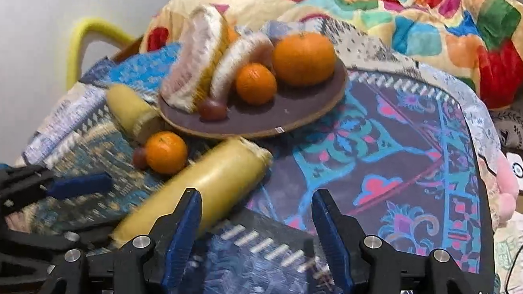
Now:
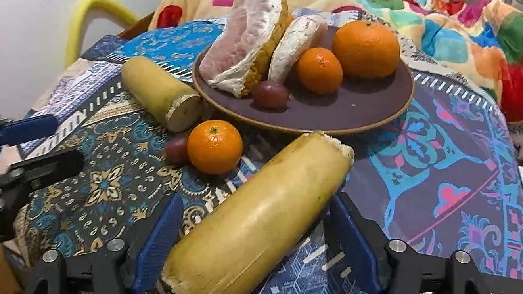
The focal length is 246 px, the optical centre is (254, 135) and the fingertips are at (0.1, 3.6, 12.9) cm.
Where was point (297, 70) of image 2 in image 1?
[235, 85]
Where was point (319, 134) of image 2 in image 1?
[234, 138]
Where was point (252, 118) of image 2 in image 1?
[191, 129]
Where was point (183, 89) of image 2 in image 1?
[146, 110]
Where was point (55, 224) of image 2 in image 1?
[55, 217]
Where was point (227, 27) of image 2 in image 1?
[180, 55]
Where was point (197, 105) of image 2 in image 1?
[159, 121]
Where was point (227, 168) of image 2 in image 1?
[174, 169]
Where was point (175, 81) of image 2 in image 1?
[143, 103]
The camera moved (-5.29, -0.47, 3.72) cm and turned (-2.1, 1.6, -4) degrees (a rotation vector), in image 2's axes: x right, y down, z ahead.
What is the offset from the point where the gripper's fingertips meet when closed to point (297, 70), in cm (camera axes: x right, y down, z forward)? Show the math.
In image 1: (235, 85)
Lens distortion: small
With the camera's turn undone = (235, 85) rotated by (2.1, -1.6, 4) degrees = (232, 74)
Disparity in x = 232 − 297 = -65 px
Pixels from centre = 232 − 254 = -22 px
Depth = (focal length × move right − pixels from centre × move ahead) ÷ disparity = (246 × (-5.29) − (-22) × 3.72) ÷ (-65) = (-1301.34 − (-81.84)) ÷ (-65) = -1219.5 ÷ (-65) = 18.8 cm
Right of the camera ≈ 3.3 cm
Down from the camera ≈ -5.2 cm
Offset = (right, down, depth) − fingertips = (3.3, -5.2, 18.8) − (0.1, 3.6, 12.9) = (3.2, -8.8, 5.9) cm
Would the fingertips close on that exact spot? no
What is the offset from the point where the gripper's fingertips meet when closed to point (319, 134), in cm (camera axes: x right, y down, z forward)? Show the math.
In image 1: (234, 138)
Lens distortion: small
With the camera's turn undone = (234, 138) rotated by (2.1, -1.6, 4) degrees = (227, 127)
Disparity in x = 227 − 319 = -92 px
Pixels from centre = 227 − 254 = -27 px
Depth = (focal length × move right − pixels from centre × move ahead) ÷ disparity = (246 × (-5.29) − (-27) × 3.72) ÷ (-92) = (-1301.34 − (-100.44)) ÷ (-92) = -1200.9 ÷ (-92) = 13.1 cm
Right of the camera = (x − centre x) × depth ÷ focal length = (319 − 254) × 13.1 ÷ 246 = 3.5 cm
Down from the camera = (y − centre y) × depth ÷ focal length = (134 − 135) × 13.1 ÷ 246 = -0.1 cm
Offset = (right, down, depth) − fingertips = (3.5, -0.1, 13.1) − (0.1, 3.6, 12.9) = (3.4, -3.7, 0.2) cm
Would the fingertips close on that exact spot? no
